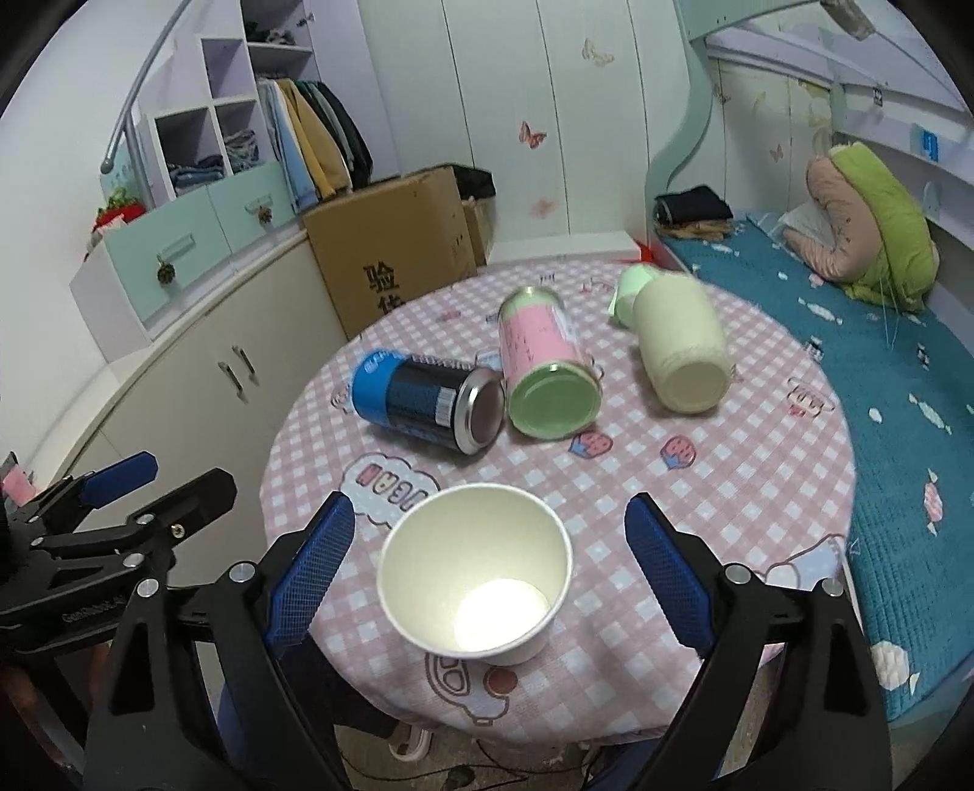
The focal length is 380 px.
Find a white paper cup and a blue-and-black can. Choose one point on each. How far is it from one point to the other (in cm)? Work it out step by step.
White paper cup: at (475, 569), depth ≈ 17.3 cm
Blue-and-black can: at (444, 402), depth ≈ 25.1 cm
Difference in the image plane ≈ 8.5 cm
Depth difference = 25.1 - 17.3 = 7.8 cm
Distance = √(difference in the image plane² + depth difference²) = √(8.5² + 7.8²) = 11.5 cm
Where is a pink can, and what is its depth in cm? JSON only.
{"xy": [553, 386], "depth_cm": 24.9}
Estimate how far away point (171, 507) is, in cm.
9.4
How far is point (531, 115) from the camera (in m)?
1.282
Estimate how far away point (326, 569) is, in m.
0.088
